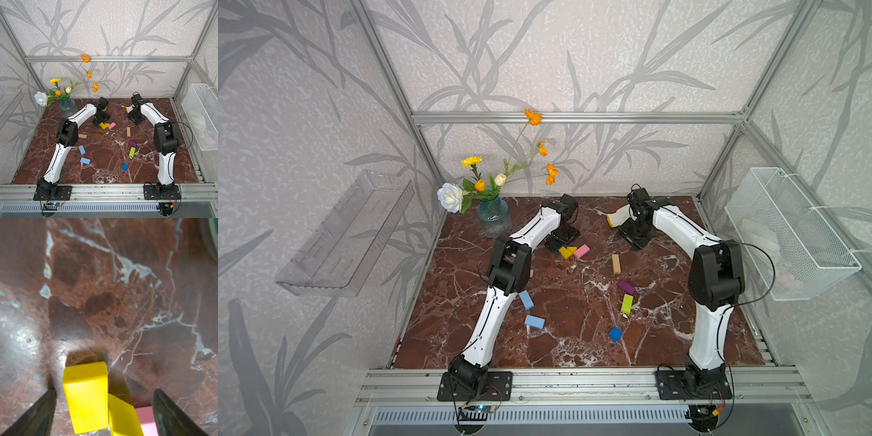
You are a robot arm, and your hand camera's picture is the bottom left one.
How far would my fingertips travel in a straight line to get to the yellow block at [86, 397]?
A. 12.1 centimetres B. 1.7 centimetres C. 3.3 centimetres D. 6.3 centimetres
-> B.
